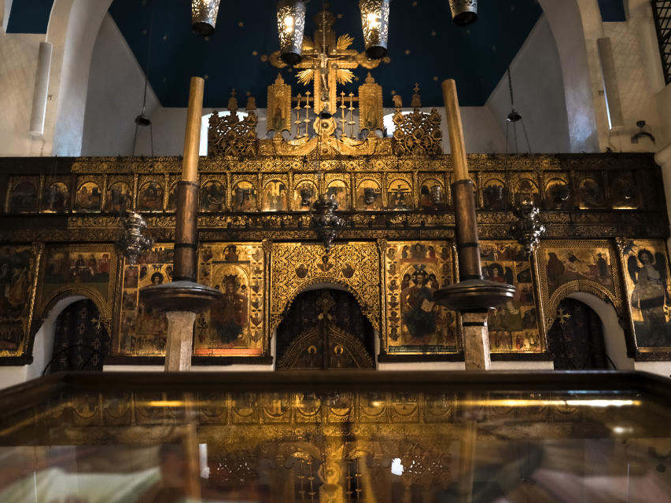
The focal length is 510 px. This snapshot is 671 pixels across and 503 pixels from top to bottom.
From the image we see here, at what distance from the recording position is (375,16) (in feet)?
16.5

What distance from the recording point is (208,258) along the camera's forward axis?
340 inches

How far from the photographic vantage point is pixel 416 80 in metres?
13.1

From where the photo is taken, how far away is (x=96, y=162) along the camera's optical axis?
905 centimetres

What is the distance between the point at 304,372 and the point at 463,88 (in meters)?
12.4

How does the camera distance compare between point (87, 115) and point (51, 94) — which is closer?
point (51, 94)

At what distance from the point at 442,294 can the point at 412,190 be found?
419cm

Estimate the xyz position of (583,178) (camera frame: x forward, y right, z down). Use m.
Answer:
(9.08, 4.35, -1.29)

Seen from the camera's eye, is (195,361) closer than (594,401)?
No

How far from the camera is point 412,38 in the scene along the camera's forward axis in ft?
40.4

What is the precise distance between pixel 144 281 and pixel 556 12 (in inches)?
362

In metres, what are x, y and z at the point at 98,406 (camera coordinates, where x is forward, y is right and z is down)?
(1.95, -0.91, 0.59)

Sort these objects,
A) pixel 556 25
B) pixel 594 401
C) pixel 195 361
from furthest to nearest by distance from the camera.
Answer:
pixel 556 25
pixel 195 361
pixel 594 401

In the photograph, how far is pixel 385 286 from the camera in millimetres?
8529

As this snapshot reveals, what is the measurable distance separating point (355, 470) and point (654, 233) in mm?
9102

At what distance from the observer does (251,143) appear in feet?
30.1

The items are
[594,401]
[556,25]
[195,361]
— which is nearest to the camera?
[594,401]

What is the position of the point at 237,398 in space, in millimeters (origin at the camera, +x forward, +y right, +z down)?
(2129, -407, 614)

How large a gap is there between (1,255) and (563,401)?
9.12 metres

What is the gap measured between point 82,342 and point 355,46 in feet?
29.8

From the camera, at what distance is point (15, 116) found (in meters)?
8.89

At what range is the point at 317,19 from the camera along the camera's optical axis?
9551mm

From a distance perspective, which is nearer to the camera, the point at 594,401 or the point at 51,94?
the point at 594,401
